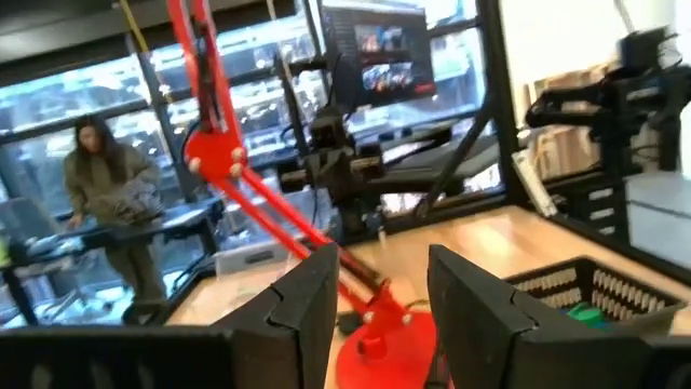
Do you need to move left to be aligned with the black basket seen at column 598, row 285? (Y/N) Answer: N.
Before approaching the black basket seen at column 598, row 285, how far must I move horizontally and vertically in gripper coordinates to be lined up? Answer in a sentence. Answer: The in-plane displacement from the gripper axis to the black basket seen at column 598, row 285 amounts to 10.2 inches to the right and 6.3 inches down.
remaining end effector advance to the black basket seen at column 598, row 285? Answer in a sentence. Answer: The forward distance from the fingertips along the approach axis to the black basket seen at column 598, row 285 is 8.8 inches.
